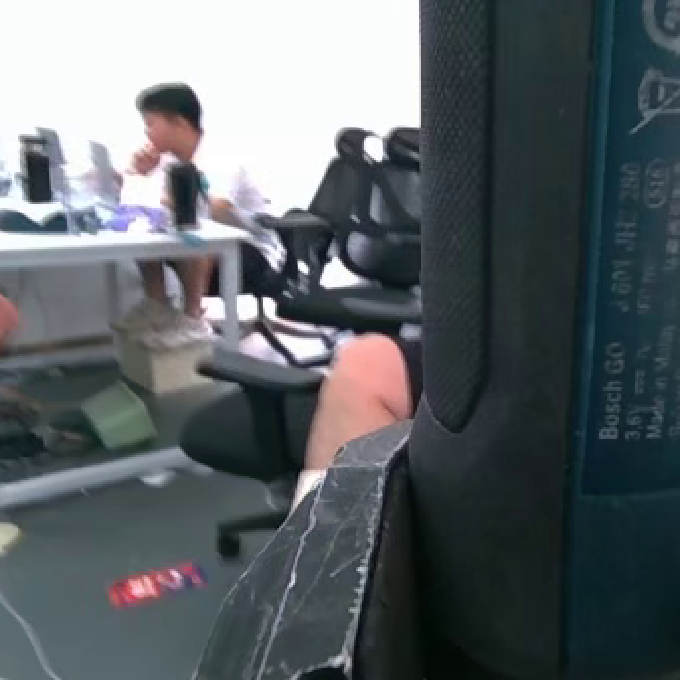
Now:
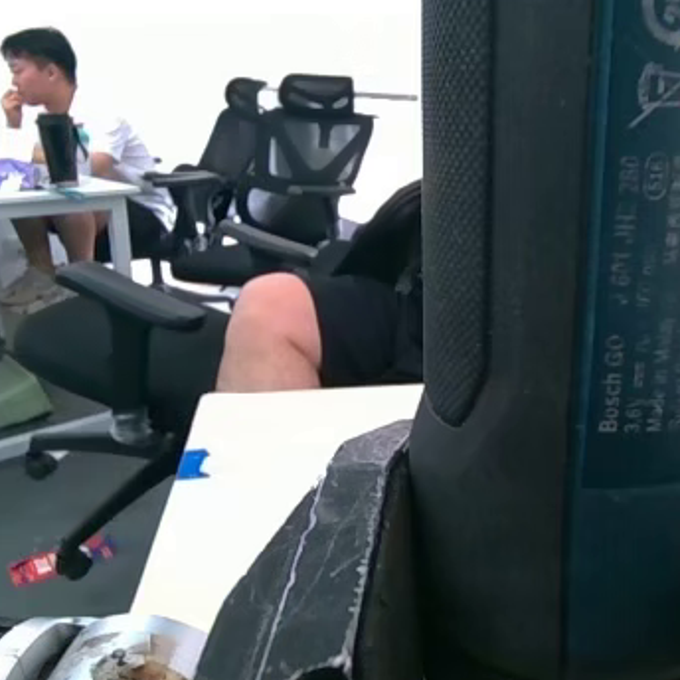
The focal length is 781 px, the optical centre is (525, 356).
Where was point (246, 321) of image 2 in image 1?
[341, 380]
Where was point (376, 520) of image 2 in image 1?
on the gripper
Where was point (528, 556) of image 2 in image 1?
on the gripper
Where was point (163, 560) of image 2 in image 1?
hidden
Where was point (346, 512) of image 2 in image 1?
on the gripper
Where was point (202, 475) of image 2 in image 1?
hidden
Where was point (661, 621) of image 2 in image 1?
on the gripper
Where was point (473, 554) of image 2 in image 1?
on the gripper
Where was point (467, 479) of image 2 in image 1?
on the gripper
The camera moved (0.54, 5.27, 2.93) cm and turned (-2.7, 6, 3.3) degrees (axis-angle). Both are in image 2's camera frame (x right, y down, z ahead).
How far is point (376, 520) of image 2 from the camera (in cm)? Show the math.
In image 1: it moves with the camera, so can't triangulate
Depth ≈ 6.8 cm
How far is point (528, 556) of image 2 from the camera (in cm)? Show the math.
In image 1: it moves with the camera, so can't triangulate
Depth ≈ 7.0 cm
